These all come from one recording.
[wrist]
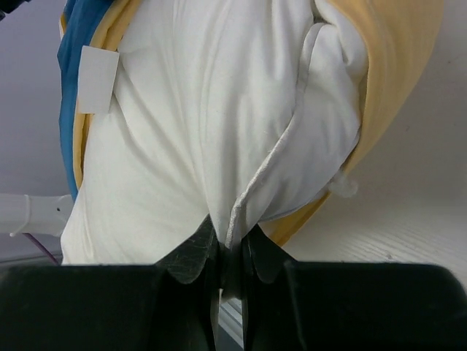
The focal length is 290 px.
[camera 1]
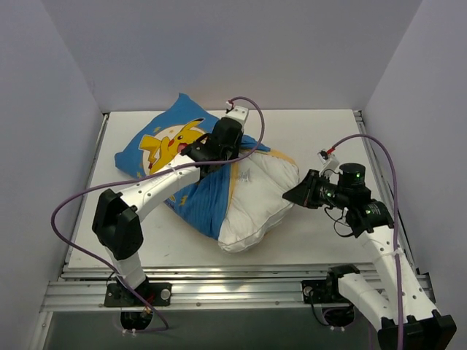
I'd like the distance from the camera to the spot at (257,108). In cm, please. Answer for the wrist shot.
Around 13.5 centimeters.
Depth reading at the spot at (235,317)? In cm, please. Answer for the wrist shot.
Around 43.8 centimeters.
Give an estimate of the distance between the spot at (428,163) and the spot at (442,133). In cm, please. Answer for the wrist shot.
Around 2.9 centimeters.
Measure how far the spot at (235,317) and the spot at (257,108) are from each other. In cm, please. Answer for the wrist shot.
Around 39.3 centimeters.
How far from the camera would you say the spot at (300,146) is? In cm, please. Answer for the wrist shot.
Around 13.2 centimeters.
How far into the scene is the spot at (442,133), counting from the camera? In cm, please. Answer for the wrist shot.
Around 25.9 centimeters.
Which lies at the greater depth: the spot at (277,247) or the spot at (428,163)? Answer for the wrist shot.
The spot at (428,163).
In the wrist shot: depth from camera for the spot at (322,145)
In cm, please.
Around 13.7 centimeters.
